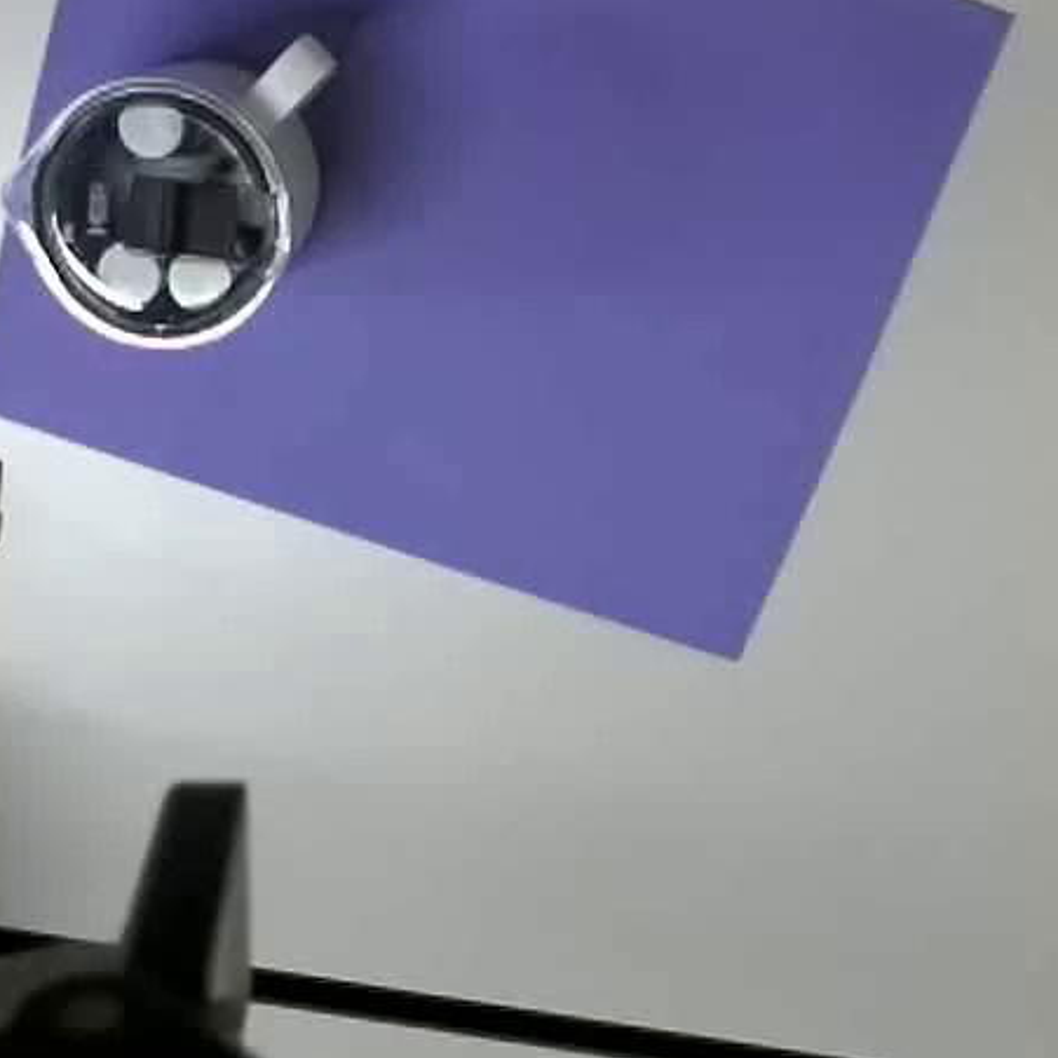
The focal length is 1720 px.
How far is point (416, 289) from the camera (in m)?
0.654
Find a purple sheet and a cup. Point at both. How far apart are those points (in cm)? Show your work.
Purple sheet: at (641, 116), depth: about 62.4 cm
Cup: at (163, 191), depth: about 55.2 cm
Difference in the image plane: about 17.0 cm
Depth difference = 62.4 - 55.2 = 7.2 cm
Total distance = sqrt(difference in the image plane^2 + depth difference^2) = sqrt(17.0^2 + 7.2^2) = 18.5 cm
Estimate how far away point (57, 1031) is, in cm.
11.2
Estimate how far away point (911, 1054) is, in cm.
77.1
